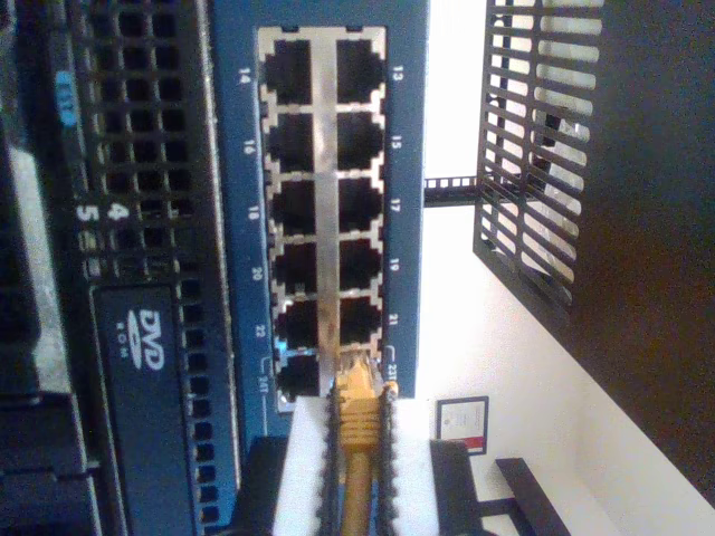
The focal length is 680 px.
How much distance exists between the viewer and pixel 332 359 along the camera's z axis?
0.541 ft

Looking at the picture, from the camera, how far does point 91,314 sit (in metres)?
0.138

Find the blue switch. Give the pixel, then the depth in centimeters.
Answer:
(241,223), 14.7 centimeters

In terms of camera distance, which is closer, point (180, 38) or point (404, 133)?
point (180, 38)

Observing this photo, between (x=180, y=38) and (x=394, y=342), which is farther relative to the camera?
(x=394, y=342)

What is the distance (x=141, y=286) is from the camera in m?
0.138

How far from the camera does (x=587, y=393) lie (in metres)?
3.797

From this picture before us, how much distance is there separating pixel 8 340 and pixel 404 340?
86mm

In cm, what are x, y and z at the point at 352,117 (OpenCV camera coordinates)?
(-0.3, -3.2, 14.5)

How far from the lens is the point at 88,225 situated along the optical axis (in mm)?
132

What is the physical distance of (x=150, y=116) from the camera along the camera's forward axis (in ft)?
0.420

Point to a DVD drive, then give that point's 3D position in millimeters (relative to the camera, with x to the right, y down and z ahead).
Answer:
(146, 392), at (-47, 27, 147)

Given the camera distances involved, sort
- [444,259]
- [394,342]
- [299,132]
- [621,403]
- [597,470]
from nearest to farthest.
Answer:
[299,132]
[394,342]
[621,403]
[444,259]
[597,470]

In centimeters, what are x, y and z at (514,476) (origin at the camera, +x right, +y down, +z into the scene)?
(77.8, 110.2, 358.2)

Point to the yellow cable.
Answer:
(358,458)

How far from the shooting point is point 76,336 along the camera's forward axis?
0.139 m

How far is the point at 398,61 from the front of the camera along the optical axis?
0.142 metres

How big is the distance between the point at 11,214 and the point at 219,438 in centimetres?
6.5

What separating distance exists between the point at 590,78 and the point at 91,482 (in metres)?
0.340

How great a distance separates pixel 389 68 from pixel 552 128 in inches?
12.75
